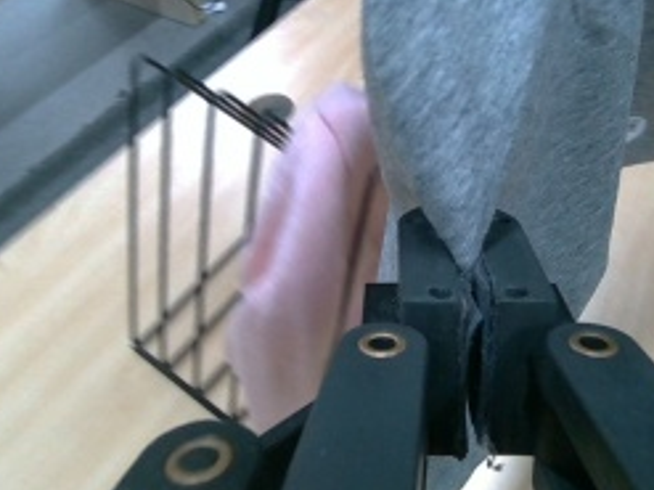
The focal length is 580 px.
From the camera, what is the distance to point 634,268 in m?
0.382

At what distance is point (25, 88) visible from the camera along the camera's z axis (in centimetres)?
163.2

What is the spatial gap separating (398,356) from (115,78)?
5.599 feet

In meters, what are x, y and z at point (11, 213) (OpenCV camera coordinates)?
(-0.694, -0.073, 1.363)

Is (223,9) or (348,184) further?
(223,9)

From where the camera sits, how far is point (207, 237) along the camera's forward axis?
18.17 inches

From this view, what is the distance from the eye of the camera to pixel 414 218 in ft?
0.362

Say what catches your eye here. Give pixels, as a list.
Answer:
- wire rack [184, 221]

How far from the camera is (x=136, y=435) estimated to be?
375 mm

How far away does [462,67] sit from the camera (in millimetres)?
86

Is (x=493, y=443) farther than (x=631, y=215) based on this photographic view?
No

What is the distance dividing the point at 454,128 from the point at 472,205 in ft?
0.042

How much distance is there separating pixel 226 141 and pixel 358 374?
476mm

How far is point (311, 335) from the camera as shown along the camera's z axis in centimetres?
24.0

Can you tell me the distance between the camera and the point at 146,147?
0.535 metres

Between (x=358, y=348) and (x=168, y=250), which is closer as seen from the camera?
(x=358, y=348)

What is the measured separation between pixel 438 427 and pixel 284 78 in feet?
1.705

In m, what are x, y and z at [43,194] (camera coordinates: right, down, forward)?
(-0.637, -0.116, 1.382)
